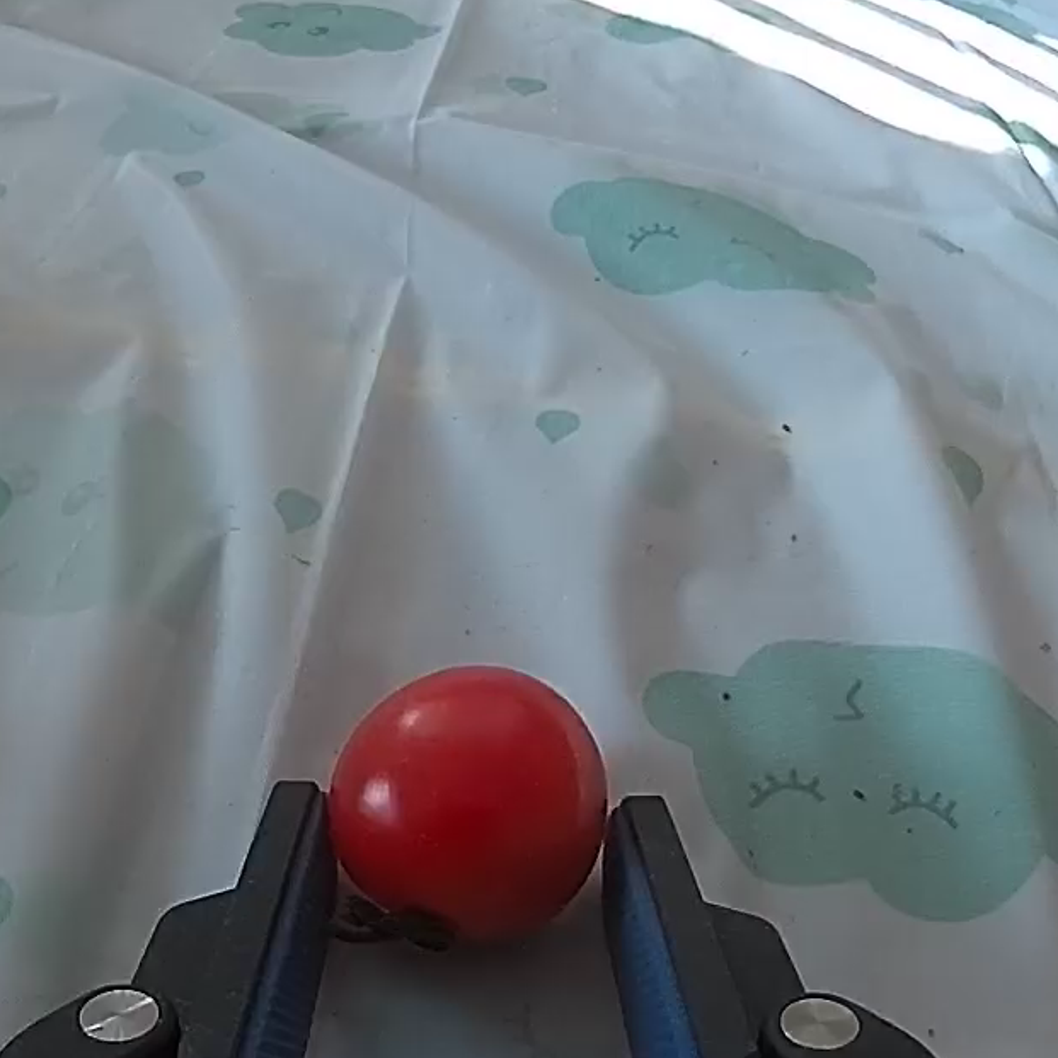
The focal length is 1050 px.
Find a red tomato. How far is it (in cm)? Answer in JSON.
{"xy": [472, 798], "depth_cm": 10.5}
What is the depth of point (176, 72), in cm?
26.6
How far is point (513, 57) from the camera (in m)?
0.279
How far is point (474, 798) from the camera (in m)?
0.105
